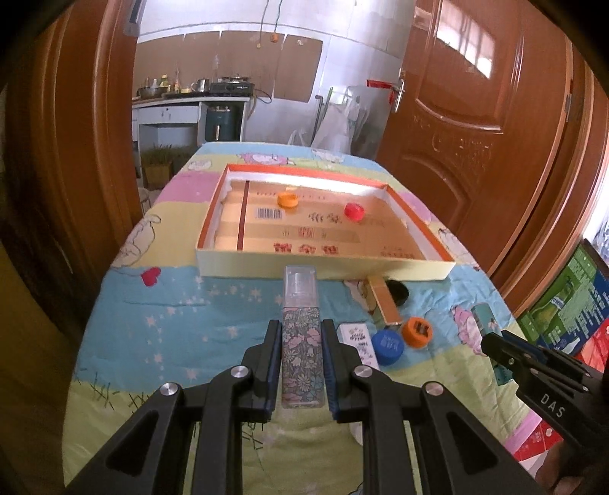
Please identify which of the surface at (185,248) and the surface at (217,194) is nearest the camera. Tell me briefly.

The surface at (185,248).

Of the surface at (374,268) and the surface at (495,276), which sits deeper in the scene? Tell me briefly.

The surface at (495,276) is more distant.

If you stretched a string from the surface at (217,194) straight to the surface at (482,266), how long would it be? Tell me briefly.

They're about 27.5 inches apart.

